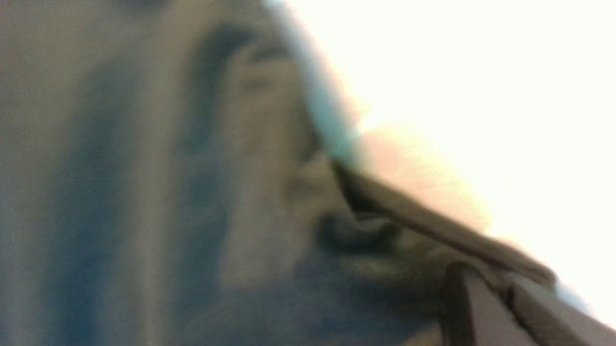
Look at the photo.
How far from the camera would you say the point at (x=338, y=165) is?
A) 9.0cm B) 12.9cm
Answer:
B
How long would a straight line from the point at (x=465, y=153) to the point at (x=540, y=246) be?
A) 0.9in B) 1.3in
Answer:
B
